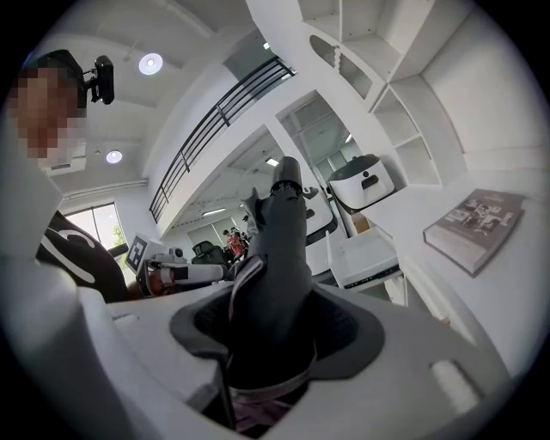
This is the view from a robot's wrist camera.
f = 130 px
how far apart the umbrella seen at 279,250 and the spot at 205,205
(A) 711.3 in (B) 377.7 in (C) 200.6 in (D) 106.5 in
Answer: (C)
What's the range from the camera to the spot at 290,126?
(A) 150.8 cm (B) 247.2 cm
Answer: (B)
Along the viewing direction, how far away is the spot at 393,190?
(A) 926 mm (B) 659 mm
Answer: (A)
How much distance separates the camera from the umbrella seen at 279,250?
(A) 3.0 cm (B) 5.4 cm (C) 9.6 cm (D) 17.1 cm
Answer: (C)
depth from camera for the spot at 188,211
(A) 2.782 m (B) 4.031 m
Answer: (B)
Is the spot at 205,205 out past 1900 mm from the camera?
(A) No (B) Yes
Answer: (B)
